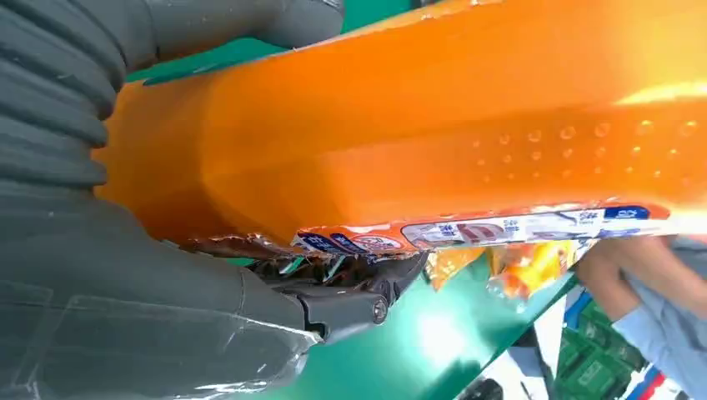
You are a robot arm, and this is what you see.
Give the depth of point (673, 295) relative to the camera. I need it in inches.
Approx. 22.2 in
Which is nearer in depth, point (690, 280) or point (674, 343)?
Point (690, 280)
Along the viewing direction, how far away is point (644, 258)? I need it in inches.
Approx. 23.1 in
Guess how far point (669, 311) is from the lens. I need it in inches.
Approx. 25.4 in
I'd like to know the distance between point (618, 264) and point (690, 280). I need it in inches.
Approx. 4.1 in
What's the distance to point (679, 247) from the camera position? I need it in inches.
Approx. 24.4 in
